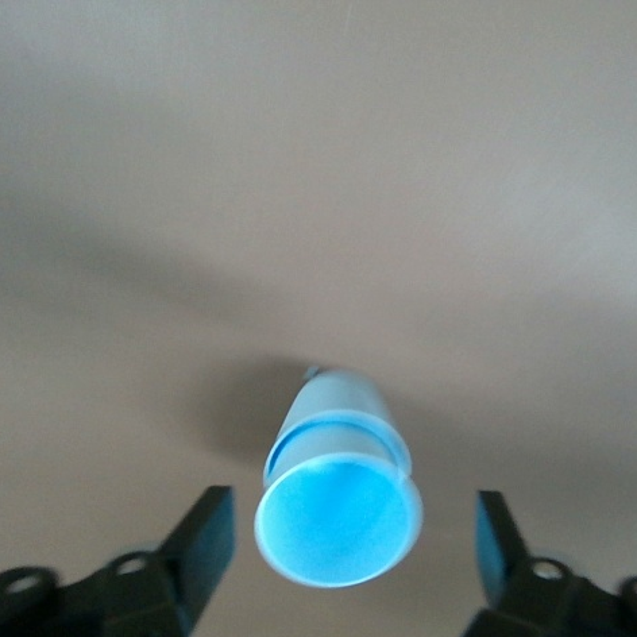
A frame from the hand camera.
gripper translation to the cup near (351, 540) (cm; count right and down and forward as positive) = [-0.7, +4.3, +7.6]
